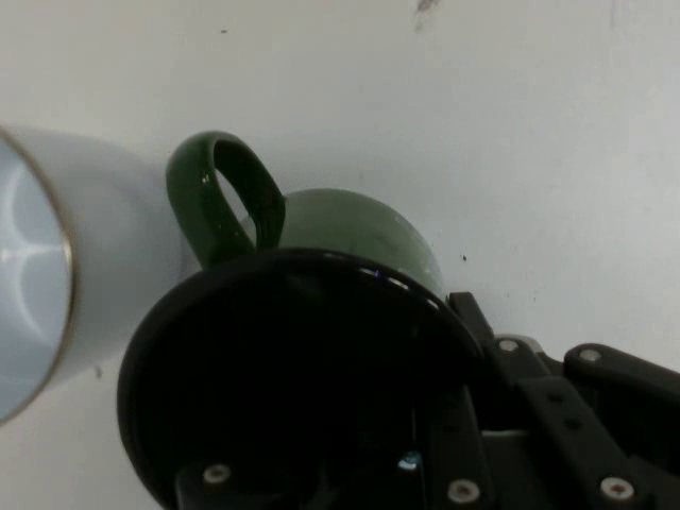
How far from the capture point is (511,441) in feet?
0.384

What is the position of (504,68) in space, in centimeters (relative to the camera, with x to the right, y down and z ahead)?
(6.3, -7.2, 25.0)

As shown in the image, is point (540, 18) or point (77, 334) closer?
point (77, 334)

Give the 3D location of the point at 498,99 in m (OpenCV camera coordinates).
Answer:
(0.061, -0.060, 0.251)

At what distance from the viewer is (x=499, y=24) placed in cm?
24.9

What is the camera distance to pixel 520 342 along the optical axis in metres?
0.153

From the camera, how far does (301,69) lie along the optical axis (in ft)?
0.853

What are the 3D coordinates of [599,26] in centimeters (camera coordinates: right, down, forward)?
(9.7, -8.6, 24.4)

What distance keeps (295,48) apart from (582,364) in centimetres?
17.4

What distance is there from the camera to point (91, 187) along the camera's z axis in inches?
8.62

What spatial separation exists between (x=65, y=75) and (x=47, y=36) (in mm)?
18

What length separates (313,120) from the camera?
0.856 ft

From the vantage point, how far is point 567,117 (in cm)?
24.8

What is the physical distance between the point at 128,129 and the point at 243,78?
2.12 inches

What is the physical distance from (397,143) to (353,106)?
0.023 meters

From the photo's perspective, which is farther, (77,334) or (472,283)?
(472,283)

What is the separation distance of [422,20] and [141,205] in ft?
0.433

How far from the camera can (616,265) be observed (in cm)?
24.9

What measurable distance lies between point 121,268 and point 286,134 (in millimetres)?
85

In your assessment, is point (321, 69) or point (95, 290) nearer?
point (95, 290)

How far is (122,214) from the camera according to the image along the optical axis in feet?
0.777
